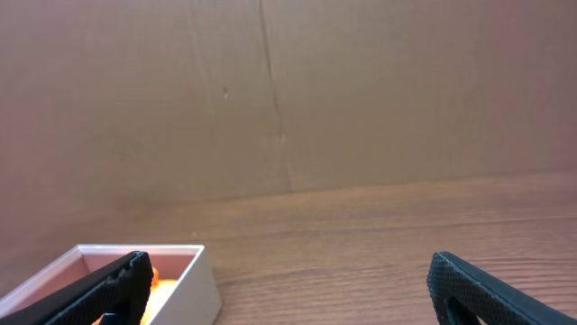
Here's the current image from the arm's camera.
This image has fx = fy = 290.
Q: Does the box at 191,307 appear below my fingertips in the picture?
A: Yes.
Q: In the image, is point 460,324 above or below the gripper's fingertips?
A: Below.
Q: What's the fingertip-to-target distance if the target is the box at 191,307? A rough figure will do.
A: 26 centimeters.
